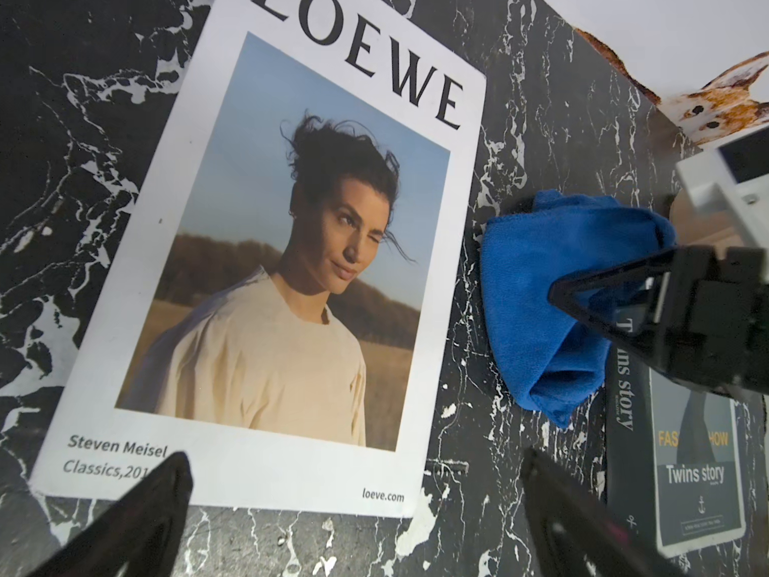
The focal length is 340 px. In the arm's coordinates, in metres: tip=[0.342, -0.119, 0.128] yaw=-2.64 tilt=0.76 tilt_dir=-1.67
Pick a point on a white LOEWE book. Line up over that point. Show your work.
White LOEWE book: at (260, 357)
Spot straight below the gripper: (268, 399)
Error right in the picture ~ -0.006 m
Error up in the picture ~ 0.023 m
Picture right, in the arm's axes = (cos(yaw), sin(yaw)) = (cos(-2.64), sin(-2.64)) = (-0.877, -0.481)
Picture up, in the arm's axes = (-sin(yaw), cos(yaw)) = (0.481, -0.877)
Move = error right * picture right + error up * picture up = -0.006 * (-0.877, -0.481) + 0.023 * (0.481, -0.877) = (0.016, -0.017) m
New position = tip + move = (0.342, -0.119) + (0.016, -0.017) = (0.358, -0.136) m
Distance to move = sqrt(0.016**2 + (-0.017)**2) = 0.023 m
Lined up before the move (within 0.02 m)? 0.023 >= 0.02, so no
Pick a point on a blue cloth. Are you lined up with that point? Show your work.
Blue cloth: at (580, 233)
Spot straight below the gripper: (268, 399)
Error right in the picture ~ 0.207 m
Error up in the picture ~ 0.101 m
Picture right, in the arm's axes = (cos(yaw), sin(yaw)) = (cos(-2.64), sin(-2.64)) = (-0.877, -0.481)
Picture up, in the arm's axes = (-sin(yaw), cos(yaw)) = (0.481, -0.877)
Move = error right * picture right + error up * picture up = 0.207 * (-0.877, -0.481) + 0.101 * (0.481, -0.877) = (-0.133, -0.188) m
New position = tip + move = (0.342, -0.119) + (-0.133, -0.188) = (0.209, -0.307) m
Distance to move = sqrt((-0.133)**2 + (-0.188)**2) = 0.230 m
Lined up (within 0.02 m)? 0.230 >= 0.02, so no
